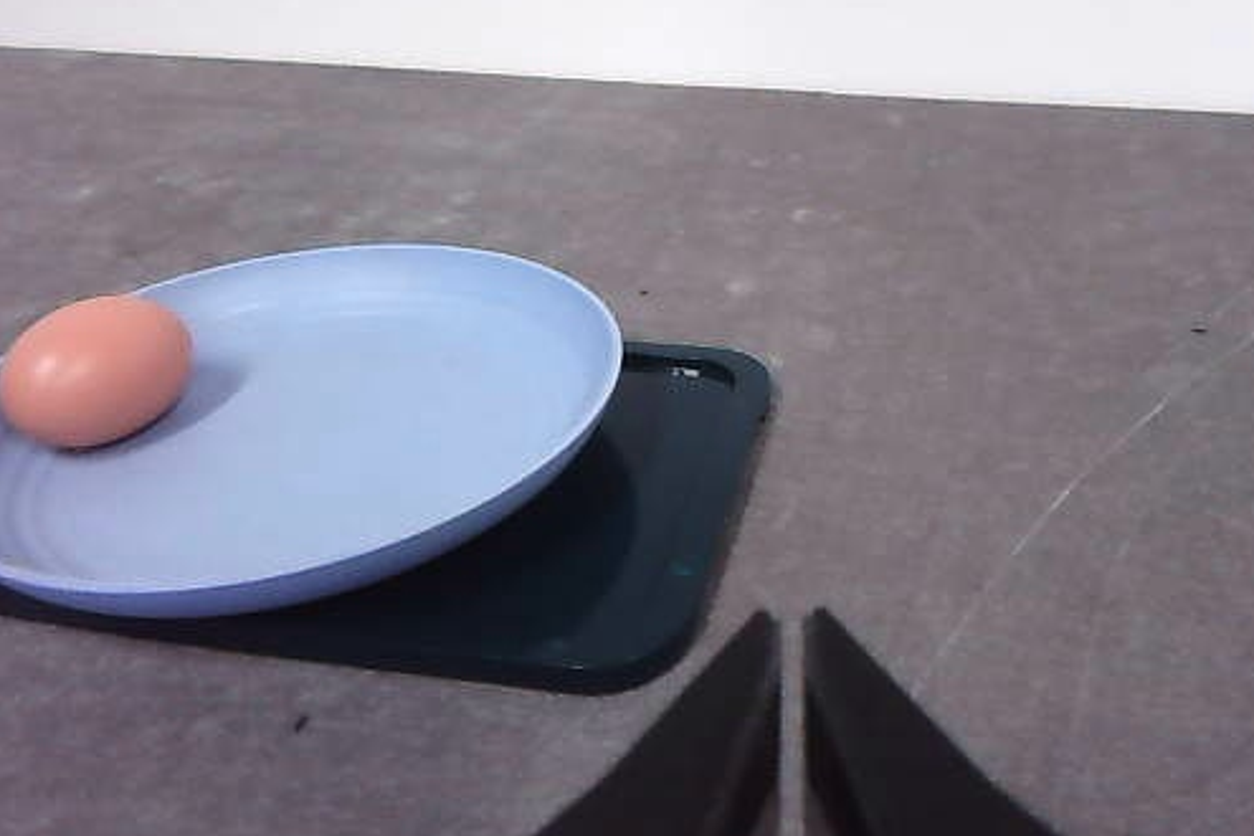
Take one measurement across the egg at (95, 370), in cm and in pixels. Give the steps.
Real size: about 4.6 cm
Opposite edges: (95, 297), (95, 444)
Apparent size = 444 - 297 = 147 px
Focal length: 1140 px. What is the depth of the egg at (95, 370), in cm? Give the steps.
Distance = focal length * real size / apparent size = 1140 * 4.6 / 147 = 35.7 cm
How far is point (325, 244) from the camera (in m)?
0.517
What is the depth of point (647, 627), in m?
0.299
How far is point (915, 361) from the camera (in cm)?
43.5
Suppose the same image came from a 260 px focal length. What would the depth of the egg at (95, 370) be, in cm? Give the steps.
Distance = focal length * real size / apparent size = 260 * 4.6 / 147 = 8.1 cm
